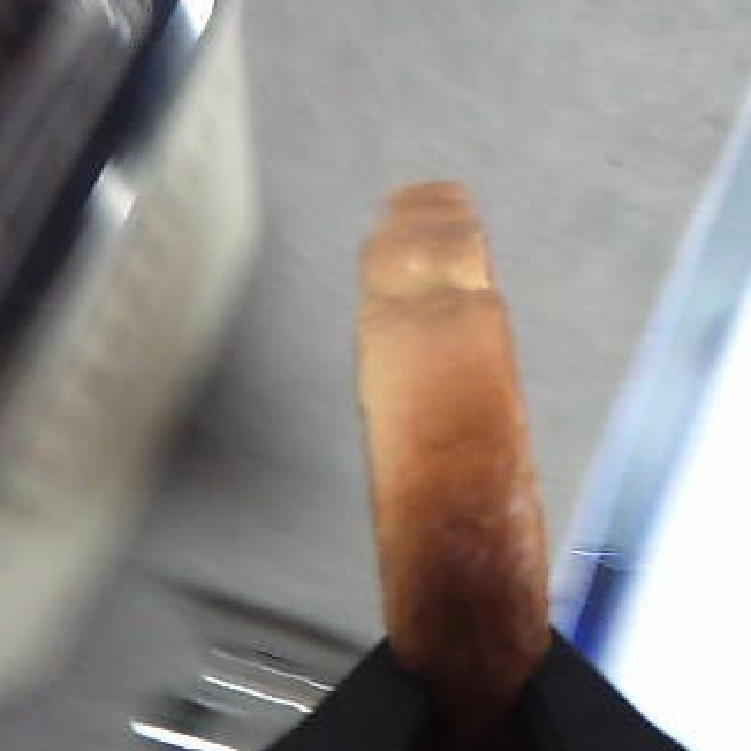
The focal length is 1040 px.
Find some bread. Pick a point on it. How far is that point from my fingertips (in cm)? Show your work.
Where the fingertips would meet: pixel (481, 670), depth ≈ 12.3 cm
Bread: pixel (459, 514), depth ≈ 9.9 cm
Forward = object depth - fingertip depth = 9.9 - 12.3 = -2.4 cm
Right of the fingertips ≈ -0.2 cm
Down from the fingertips ≈ -2.1 cm
Straight-line distance = sqrt(forward^2 + right^2 + down^2) = sqrt((-2.4)^2 + (-0.2)^2 + (-2.1)^2) = 3.2 cm
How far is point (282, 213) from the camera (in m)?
0.456
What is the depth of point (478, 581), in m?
0.100
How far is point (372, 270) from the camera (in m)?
0.117
